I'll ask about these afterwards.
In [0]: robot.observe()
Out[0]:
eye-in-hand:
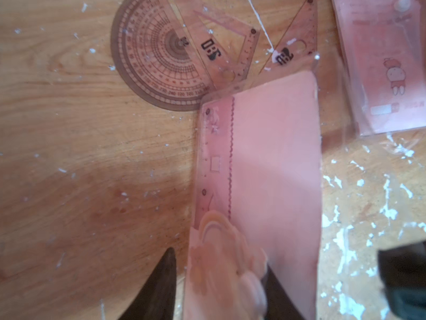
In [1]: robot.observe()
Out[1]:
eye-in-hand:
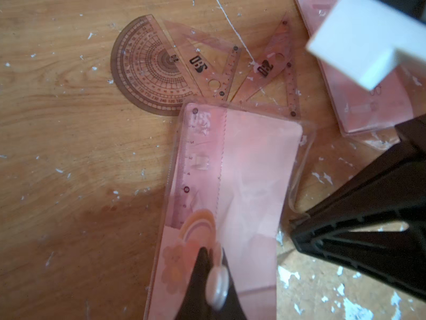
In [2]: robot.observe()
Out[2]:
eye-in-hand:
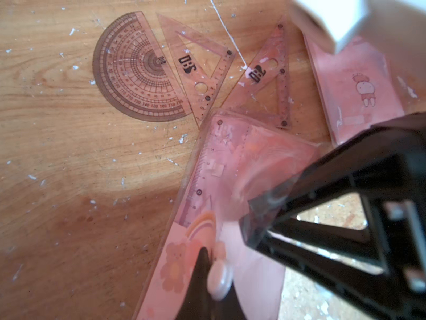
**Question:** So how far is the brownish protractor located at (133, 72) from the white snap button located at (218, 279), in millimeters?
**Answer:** My estimate is 147 mm.

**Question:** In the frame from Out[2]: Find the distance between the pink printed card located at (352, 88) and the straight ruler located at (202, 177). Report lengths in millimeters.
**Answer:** 162 mm

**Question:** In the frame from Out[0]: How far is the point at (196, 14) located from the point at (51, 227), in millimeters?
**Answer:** Estimated: 176 mm.

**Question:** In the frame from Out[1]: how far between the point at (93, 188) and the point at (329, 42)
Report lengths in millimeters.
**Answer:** roughly 163 mm

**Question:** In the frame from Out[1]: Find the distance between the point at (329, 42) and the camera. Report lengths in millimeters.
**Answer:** 89 mm from the camera.

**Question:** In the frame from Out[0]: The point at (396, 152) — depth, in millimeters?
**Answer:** About 163 mm from the camera.

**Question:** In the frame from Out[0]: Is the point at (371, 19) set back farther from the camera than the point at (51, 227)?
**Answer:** Yep

